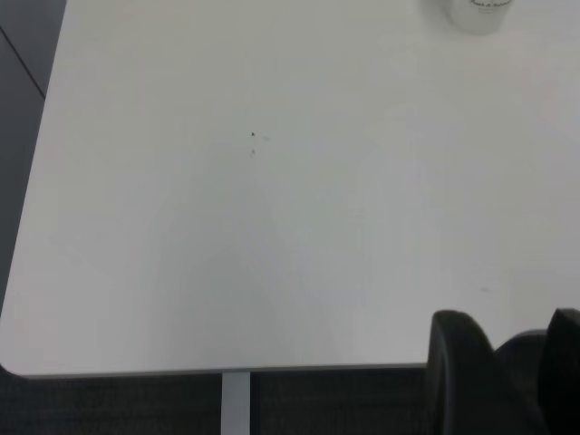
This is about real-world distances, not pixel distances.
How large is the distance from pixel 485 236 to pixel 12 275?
42.6cm

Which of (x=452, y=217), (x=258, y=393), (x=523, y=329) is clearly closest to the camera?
(x=523, y=329)

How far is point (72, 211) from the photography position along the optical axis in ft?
1.73

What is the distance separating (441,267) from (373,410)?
79.6 centimetres

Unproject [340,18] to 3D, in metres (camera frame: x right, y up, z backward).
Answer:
(0.050, 0.233, -0.633)

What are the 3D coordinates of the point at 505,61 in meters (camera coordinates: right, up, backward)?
(0.224, 0.175, -0.600)

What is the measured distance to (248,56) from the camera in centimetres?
61.0

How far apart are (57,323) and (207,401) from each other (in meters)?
0.81

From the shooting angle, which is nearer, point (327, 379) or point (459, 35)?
point (459, 35)

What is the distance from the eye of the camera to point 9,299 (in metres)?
0.49

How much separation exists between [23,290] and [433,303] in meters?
0.36

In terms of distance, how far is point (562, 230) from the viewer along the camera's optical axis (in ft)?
1.67

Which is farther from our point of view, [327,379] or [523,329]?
[327,379]

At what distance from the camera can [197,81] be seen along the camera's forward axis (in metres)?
0.59

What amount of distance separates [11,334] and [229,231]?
0.20 metres

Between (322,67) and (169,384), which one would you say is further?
(169,384)

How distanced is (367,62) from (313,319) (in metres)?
0.29

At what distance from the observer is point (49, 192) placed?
0.54 metres

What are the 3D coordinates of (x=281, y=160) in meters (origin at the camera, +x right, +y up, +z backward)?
(-0.015, 0.063, -0.548)

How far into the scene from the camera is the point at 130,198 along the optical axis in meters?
0.53

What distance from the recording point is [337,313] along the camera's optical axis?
47.7cm

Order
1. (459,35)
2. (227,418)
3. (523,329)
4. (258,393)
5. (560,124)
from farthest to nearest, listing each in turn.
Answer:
1. (258,393)
2. (227,418)
3. (459,35)
4. (560,124)
5. (523,329)

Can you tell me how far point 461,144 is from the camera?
55.3 cm
